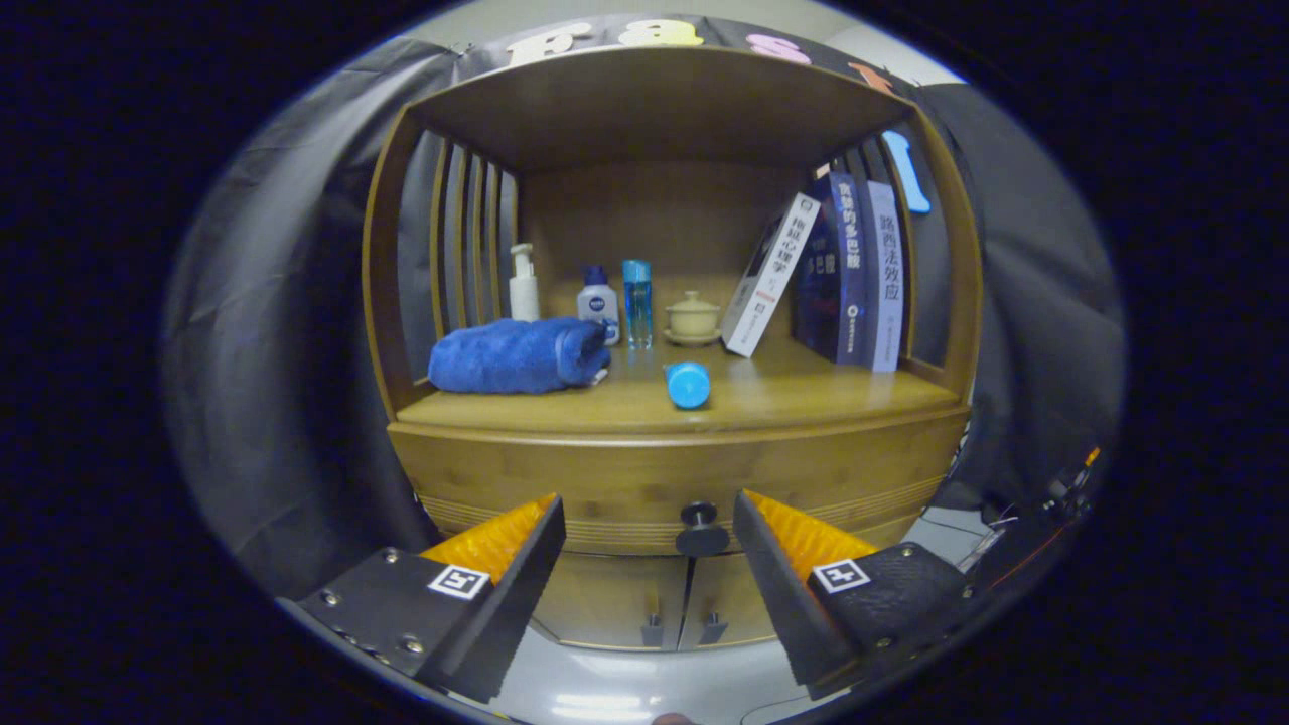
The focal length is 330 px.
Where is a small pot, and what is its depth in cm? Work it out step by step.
Pixel: (696, 315)
Edge pixels: (669, 314), (718, 314)
Span in the image = 718 - 669 = 49 px
True span ~ 6.7 cm
Depth = focal length * true span / span in the image = 330 * 6.7 / 49 = 45.1 cm
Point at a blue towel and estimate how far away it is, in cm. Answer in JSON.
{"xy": [512, 355], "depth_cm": 27.6}
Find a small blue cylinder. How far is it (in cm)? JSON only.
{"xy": [687, 374], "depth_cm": 23.7}
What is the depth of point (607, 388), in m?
0.304
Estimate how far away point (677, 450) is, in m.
0.210
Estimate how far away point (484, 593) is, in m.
0.062
